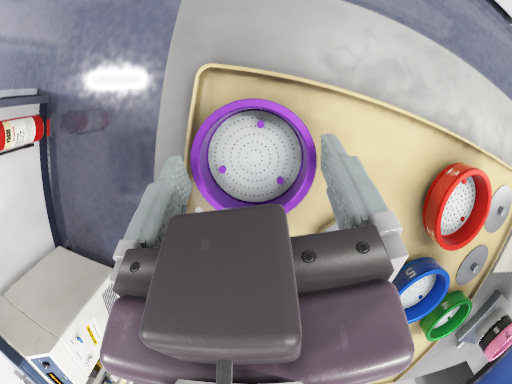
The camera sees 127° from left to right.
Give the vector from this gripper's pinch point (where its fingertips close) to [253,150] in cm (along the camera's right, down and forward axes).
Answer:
(0.1, -1.1, 2.1)

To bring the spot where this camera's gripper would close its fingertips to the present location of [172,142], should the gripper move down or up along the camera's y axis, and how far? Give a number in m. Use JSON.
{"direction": "up", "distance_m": 0.022}

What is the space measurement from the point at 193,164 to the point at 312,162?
0.277 ft

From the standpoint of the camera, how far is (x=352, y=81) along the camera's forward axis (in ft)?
0.546

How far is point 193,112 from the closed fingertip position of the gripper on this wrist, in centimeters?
6.3

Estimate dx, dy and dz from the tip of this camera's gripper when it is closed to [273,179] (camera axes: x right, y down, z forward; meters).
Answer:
(0.017, 0.011, 0.028)

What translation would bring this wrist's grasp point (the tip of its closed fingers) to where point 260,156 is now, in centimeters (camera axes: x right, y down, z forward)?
(0.6, -0.6, 2.2)

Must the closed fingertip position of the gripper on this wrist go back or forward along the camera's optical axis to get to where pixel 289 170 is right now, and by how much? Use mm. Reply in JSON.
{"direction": "forward", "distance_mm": 25}

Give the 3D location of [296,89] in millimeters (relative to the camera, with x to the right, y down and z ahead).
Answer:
(32, -81, 169)

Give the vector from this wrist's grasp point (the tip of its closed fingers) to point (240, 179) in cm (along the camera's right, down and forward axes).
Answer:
(-1.0, 1.1, 2.9)

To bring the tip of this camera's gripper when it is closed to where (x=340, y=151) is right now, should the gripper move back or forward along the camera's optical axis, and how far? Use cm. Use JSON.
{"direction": "back", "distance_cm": 3.2}

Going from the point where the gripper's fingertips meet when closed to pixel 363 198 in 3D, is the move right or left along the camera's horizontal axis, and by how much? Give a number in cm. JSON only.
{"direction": "right", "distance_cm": 5.0}

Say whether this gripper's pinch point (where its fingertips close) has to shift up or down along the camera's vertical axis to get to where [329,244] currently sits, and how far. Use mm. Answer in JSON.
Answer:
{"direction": "down", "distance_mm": 38}

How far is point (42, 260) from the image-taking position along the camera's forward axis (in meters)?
1.008

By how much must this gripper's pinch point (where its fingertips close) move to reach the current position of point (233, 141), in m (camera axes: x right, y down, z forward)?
(-0.015, -0.018, 0.019)

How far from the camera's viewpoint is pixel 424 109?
16.8 cm

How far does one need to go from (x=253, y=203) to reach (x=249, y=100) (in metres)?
0.085

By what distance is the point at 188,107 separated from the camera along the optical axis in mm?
181

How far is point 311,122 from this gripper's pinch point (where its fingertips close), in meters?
0.062

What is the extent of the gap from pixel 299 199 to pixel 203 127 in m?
0.085
